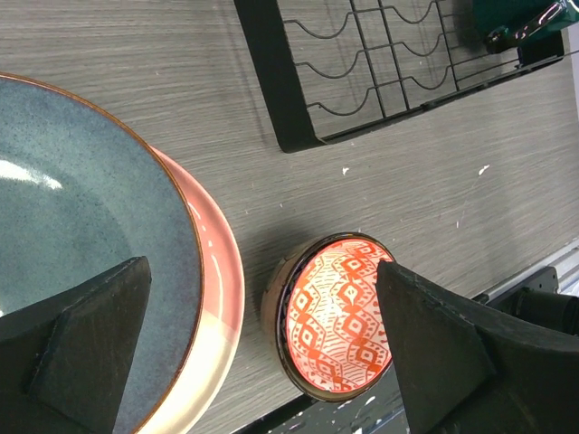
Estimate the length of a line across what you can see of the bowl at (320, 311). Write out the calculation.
Real size ~ 12.0 cm
Opposite edges: (324, 399), (328, 236)
Size in pixels = sqrt((328 - 324)**2 + (399 - 236)**2) = 163 px
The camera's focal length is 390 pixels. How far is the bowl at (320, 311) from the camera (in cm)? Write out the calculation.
Distance from the camera = focal length * real size / size in pixels = 390 * 12.0 / 163 = 28.7 cm
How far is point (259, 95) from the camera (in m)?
0.337
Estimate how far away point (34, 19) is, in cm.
25.3
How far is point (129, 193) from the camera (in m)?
0.220
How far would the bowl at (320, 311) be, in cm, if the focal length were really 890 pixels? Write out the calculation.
Distance from the camera = focal length * real size / size in pixels = 890 * 12.0 / 163 = 65.5 cm
